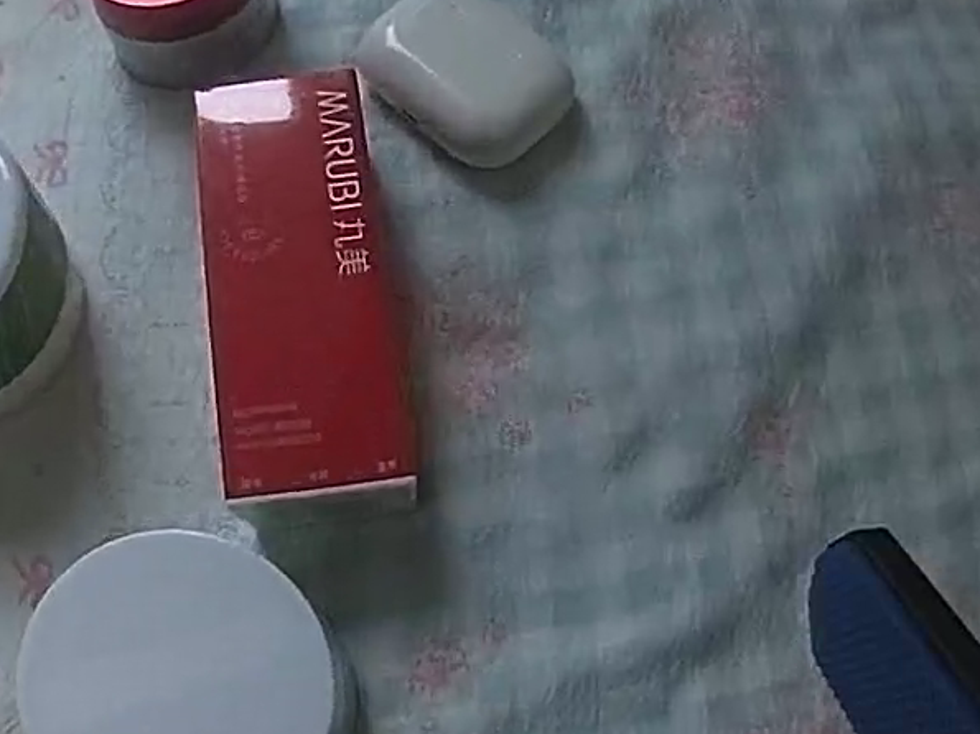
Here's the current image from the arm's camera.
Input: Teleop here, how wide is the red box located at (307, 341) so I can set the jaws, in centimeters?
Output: about 4.2 centimeters
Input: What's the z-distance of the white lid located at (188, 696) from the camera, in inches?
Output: about 7.5 inches
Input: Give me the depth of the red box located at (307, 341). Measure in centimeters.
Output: about 22.3 centimeters
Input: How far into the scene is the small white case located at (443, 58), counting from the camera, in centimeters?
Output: about 27.7 centimeters
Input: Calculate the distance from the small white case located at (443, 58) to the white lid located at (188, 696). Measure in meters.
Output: about 0.178 meters
